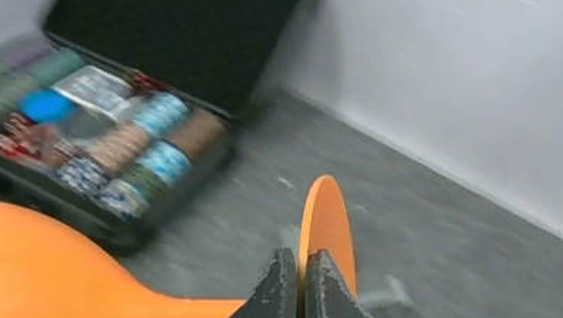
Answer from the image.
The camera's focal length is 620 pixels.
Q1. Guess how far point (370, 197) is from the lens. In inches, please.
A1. Roughly 29.1 inches from the viewpoint.

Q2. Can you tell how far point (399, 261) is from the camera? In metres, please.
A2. I'd say 0.666 metres.

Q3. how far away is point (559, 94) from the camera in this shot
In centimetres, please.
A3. Close to 67.0 centimetres.

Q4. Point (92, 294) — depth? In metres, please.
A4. 0.170 metres, roughly.

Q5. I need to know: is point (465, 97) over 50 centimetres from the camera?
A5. Yes

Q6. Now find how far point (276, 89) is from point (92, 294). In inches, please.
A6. It's about 28.7 inches.

